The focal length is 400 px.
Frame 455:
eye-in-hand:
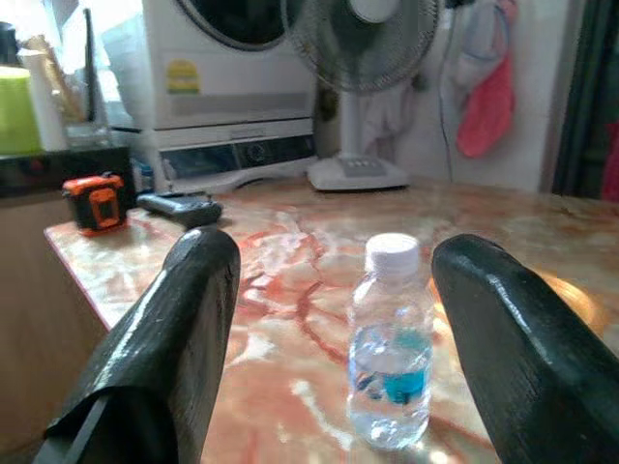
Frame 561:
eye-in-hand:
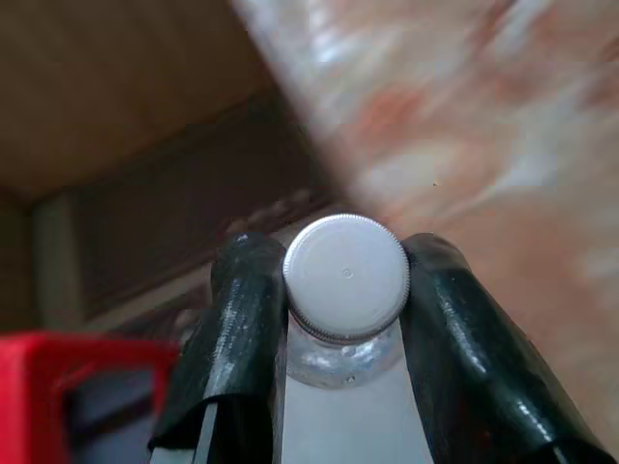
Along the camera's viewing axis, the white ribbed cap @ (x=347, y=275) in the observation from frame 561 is 8.3 centimetres out.
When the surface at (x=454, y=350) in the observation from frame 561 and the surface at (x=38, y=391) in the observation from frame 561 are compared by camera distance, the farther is the surface at (x=38, y=391) in the observation from frame 561.
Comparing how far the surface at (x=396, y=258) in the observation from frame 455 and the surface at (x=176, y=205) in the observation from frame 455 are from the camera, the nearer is the surface at (x=396, y=258) in the observation from frame 455.
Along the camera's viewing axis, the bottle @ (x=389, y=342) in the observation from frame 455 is 22.6 centimetres out.
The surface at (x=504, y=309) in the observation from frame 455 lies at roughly 6.9 centimetres from the camera.
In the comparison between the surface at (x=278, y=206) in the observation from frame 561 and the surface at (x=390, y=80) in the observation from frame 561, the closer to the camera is the surface at (x=390, y=80) in the observation from frame 561.
